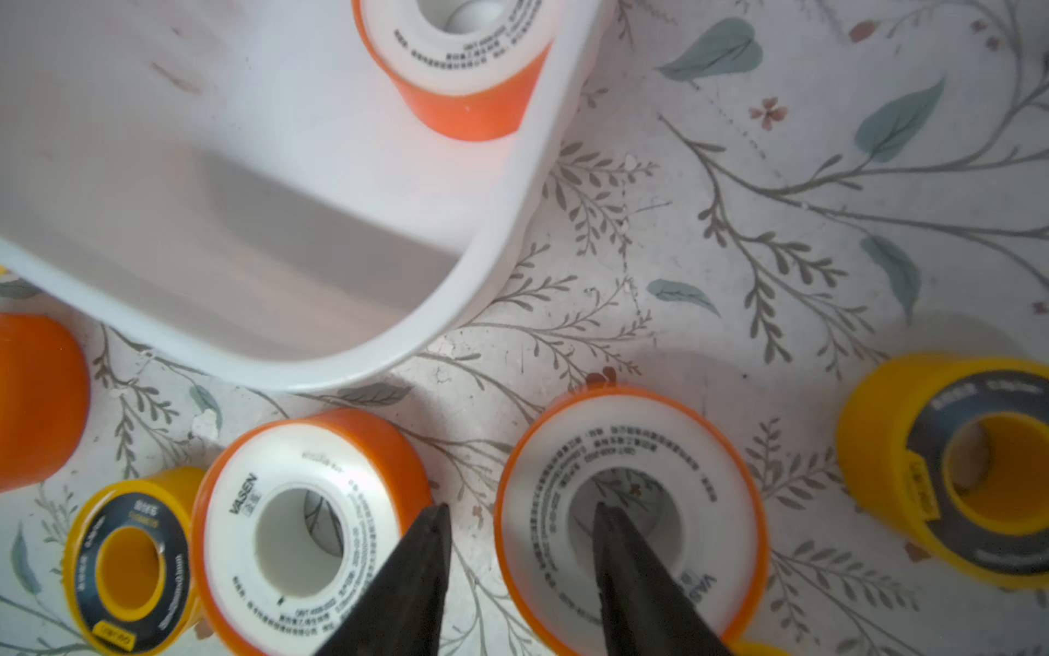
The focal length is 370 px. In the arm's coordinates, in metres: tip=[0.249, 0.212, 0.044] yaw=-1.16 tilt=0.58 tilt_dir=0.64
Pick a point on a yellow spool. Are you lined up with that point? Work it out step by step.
Yellow spool: pixel (930, 404)
Where the gripper would land: (525, 518)
Gap right in the picture ≈ 0.108 m
Gap up in the picture ≈ 0.029 m
Picture right, in the arm's axes = (cos(yaw), sin(yaw)) = (cos(-1.16), sin(-1.16)) = (0.399, -0.917)
Picture up, in the arm's axes = (-sin(yaw), cos(yaw)) = (0.917, 0.399)
Move = gap right · picture right + gap up · picture up = 0.108 · (0.399, -0.917) + 0.029 · (0.917, 0.399) = (0.070, -0.087) m
New position = tip + move = (0.249, 0.212) + (0.070, -0.087) = (0.319, 0.125) m
Distance to move = √(0.070² + (-0.087)²) = 0.112 m
Lined up (within 0.02 m)? 0.112 ≥ 0.02, so no
